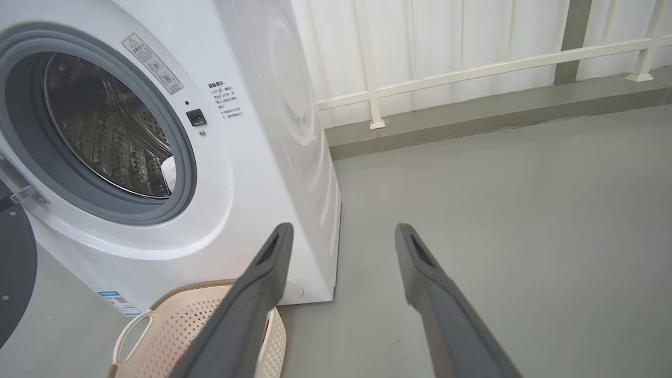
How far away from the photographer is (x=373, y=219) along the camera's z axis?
0.797 meters

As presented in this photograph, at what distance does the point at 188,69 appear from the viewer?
32.0cm

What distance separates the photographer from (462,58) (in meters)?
1.061

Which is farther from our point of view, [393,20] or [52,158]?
[393,20]

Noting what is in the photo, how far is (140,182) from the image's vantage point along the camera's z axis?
57.9 centimetres

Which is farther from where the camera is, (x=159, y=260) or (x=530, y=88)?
(x=530, y=88)

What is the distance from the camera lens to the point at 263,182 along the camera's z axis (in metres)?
0.407

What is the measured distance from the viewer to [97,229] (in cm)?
52.3

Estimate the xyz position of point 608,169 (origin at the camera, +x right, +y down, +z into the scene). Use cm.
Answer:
(78.6, -5.3, 70.7)

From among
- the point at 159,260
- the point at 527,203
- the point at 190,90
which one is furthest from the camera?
the point at 527,203

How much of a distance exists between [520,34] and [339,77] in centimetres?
74.9

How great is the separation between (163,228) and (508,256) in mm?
740

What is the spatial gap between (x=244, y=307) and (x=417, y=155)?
1.056m

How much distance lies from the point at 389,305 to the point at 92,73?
0.848 metres

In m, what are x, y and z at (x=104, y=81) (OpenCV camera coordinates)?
(-0.561, -0.261, 0.611)

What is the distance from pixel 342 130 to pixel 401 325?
0.936 metres

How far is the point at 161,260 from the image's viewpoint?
21.09 inches

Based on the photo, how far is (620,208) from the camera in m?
0.592

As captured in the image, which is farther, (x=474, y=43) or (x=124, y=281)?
(x=474, y=43)

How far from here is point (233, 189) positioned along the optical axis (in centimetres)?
41.8

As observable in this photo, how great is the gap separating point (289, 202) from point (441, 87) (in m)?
1.072

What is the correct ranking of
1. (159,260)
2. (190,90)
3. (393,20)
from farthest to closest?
1. (393,20)
2. (159,260)
3. (190,90)

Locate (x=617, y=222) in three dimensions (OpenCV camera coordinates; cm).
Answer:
(65.3, 8.1, 56.6)
